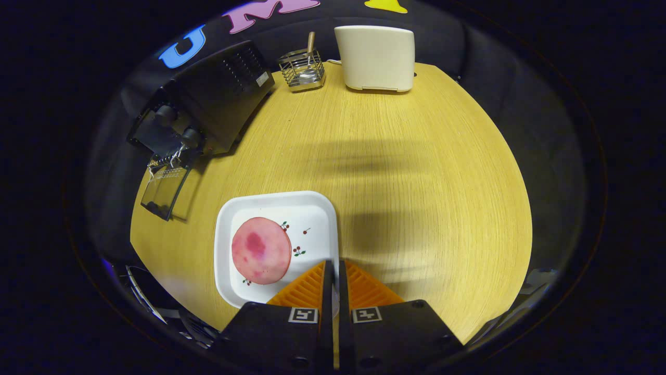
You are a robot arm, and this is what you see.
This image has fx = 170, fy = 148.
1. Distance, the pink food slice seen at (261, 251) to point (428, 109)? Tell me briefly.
About 331mm apart.
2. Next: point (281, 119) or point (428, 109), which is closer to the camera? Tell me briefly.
Looks like point (428, 109).
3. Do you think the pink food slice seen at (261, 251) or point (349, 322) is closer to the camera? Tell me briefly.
Looks like point (349, 322).
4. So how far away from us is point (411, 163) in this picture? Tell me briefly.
184mm.
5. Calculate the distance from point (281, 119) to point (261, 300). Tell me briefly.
It comes to 311mm.
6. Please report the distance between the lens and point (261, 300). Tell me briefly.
146mm, roughly.
